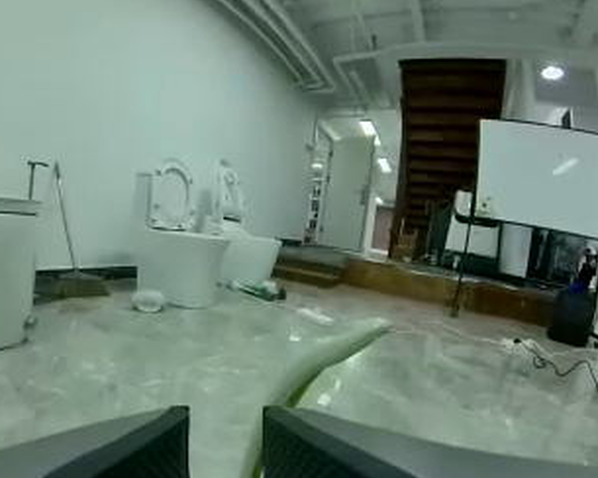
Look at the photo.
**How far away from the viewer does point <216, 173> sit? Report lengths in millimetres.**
2168 mm from the camera.

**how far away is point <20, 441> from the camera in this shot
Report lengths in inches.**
12.2 in from the camera.

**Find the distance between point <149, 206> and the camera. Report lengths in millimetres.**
It's 1398 mm away.

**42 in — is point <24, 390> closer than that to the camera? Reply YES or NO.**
YES.

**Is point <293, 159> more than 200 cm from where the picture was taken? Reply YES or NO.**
YES.

